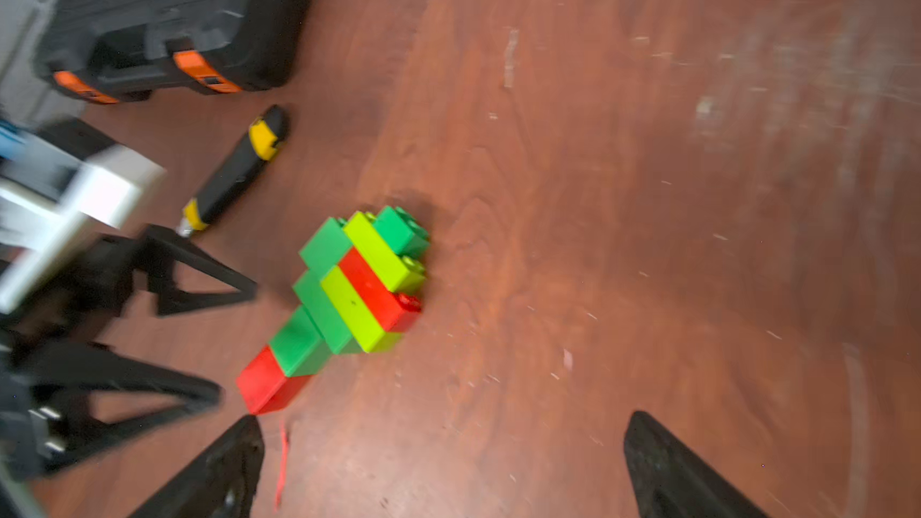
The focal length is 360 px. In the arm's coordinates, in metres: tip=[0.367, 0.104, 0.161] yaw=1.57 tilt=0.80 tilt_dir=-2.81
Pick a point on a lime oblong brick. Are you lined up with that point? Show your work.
Lime oblong brick: at (401, 272)
Where the gripper would land, going straight down: (523, 381)
Offset right in the image ≈ -0.076 m
Offset up in the image ≈ 0.066 m
Image right, in the arm's axes = (cos(yaw), sin(yaw)) = (cos(1.57), sin(1.57)) = (0.001, 1.000)
Image up, in the arm's axes = (-sin(yaw), cos(yaw)) = (-1.000, 0.001)
Move = offset right × image right + offset up × image up = -0.076 × (0.001, 1.000) + 0.066 × (-1.000, 0.001) = (-0.066, -0.076) m
Target = tip + move = (0.367, 0.104) + (-0.066, -0.076) = (0.301, 0.028) m
Distance to move = √((-0.066)² + (-0.076)²) = 0.101 m
Lined up (within 0.02 m)? 0.101 ≥ 0.02, so no
